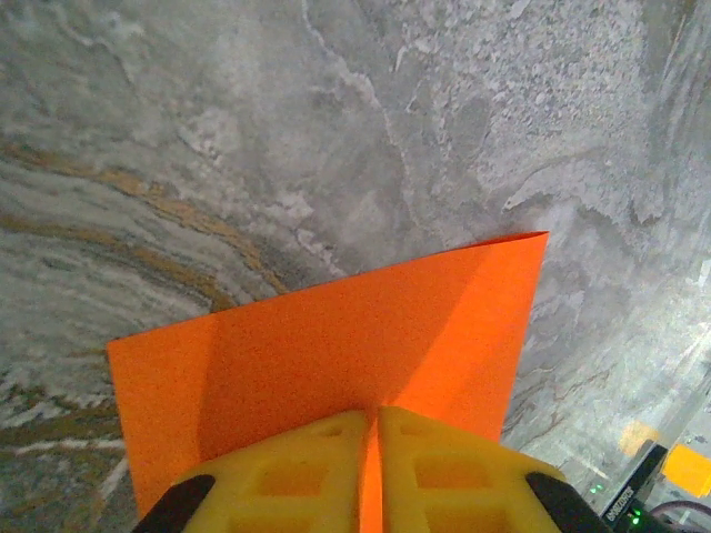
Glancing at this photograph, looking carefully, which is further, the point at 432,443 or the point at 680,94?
the point at 680,94

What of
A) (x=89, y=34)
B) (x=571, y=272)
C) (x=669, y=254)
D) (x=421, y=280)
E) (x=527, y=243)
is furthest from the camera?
(x=669, y=254)

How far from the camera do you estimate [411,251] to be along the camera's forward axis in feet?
0.275

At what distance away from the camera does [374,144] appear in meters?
0.069

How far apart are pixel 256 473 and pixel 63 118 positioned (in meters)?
0.053

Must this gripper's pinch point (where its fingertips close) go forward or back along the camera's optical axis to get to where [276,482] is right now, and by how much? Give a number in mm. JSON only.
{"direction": "back", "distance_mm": 24}

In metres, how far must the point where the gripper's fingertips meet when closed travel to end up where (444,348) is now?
0.025

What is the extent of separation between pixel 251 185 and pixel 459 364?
70 millimetres

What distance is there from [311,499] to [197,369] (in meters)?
0.024

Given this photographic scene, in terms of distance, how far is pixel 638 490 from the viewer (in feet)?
1.255

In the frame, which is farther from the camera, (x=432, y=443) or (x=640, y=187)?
(x=640, y=187)

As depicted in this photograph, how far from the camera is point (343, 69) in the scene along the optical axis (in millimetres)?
61

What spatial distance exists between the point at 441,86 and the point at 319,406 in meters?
0.061

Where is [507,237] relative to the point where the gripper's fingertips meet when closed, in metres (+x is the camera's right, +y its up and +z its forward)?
(0.034, 0.042, 0.012)

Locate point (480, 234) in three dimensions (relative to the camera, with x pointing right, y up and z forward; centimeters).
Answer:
(2.7, 0.7, 9.7)

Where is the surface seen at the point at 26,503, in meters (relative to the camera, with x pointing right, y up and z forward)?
(-0.041, -0.029, 0.053)

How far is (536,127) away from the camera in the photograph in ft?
0.318

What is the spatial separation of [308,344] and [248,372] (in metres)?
0.011

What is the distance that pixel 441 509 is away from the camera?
0.057m

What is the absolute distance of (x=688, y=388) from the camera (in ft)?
1.407

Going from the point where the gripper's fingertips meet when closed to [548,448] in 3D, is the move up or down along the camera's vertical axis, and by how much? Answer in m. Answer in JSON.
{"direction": "down", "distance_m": 0.044}

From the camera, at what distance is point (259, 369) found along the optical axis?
0.068m

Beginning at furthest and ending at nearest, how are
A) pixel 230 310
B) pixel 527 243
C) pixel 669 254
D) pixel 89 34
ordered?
1. pixel 669 254
2. pixel 527 243
3. pixel 230 310
4. pixel 89 34

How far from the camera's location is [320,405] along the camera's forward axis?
80 millimetres

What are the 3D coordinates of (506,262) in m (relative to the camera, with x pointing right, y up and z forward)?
(0.035, 0.001, 0.104)

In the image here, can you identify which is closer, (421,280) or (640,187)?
(421,280)

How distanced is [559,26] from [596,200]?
0.195ft
